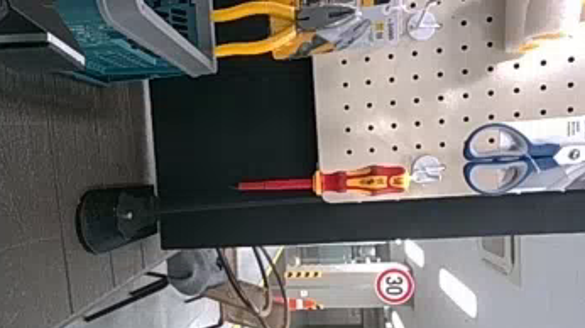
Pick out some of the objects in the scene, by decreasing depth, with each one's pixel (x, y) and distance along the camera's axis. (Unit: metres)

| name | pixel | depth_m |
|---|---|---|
| round speed limit sign | [393, 286] | 5.588 |
| black stand base | [107, 220] | 0.458 |
| yellow handled pliers | [308, 19] | 0.391 |
| red yellow screwdriver | [371, 180] | 0.387 |

